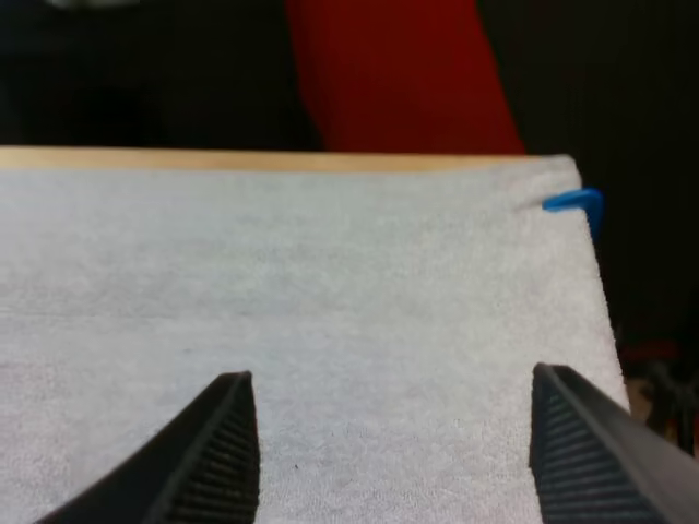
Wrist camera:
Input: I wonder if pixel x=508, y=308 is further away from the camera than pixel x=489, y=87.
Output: no
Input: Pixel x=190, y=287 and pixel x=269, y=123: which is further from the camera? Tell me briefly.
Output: Pixel x=269, y=123 sits farther back.
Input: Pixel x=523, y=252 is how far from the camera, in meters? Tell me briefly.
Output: Estimated at 0.578 m.
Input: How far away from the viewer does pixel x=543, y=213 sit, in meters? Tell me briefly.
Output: It's 0.614 m away.
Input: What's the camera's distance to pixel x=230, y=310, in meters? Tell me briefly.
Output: 0.545 m or so.
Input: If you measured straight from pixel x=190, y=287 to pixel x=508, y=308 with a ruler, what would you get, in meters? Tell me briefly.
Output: Around 0.265 m, point to point.
